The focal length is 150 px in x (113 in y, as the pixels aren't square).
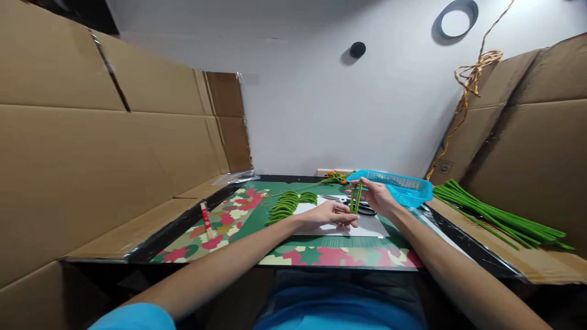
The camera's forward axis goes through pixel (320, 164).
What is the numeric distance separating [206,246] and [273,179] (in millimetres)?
396

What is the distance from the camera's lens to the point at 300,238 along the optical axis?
13.26 inches

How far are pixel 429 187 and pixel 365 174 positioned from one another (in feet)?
0.83

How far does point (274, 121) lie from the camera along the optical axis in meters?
0.64

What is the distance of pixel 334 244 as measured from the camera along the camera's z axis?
1.076ft

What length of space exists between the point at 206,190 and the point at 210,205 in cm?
12.2

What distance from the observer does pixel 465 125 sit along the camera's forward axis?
1.777ft

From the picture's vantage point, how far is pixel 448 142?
60.7 cm

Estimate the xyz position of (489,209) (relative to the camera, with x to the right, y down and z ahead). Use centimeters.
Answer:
(51.4, 18.2, 44.6)

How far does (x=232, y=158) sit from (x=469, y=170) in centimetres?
96.8

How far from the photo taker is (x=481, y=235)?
36.9 cm

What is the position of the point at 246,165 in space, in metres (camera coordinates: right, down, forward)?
(-0.367, 0.009, 0.725)

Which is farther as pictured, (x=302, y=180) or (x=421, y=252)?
(x=302, y=180)

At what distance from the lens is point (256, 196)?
1.705 ft

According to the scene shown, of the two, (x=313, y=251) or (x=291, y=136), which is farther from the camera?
(x=291, y=136)

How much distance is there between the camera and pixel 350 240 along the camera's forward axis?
33.9cm

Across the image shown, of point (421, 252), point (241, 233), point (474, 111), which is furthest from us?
point (474, 111)

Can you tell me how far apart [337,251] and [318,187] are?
1.062 feet

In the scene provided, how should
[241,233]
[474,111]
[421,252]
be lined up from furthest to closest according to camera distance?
[474,111] → [241,233] → [421,252]

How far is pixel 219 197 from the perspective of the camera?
20.04 inches

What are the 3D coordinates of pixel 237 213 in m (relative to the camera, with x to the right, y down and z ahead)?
(-0.237, 0.190, 0.421)

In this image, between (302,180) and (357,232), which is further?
(302,180)

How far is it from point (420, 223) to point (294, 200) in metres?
0.34
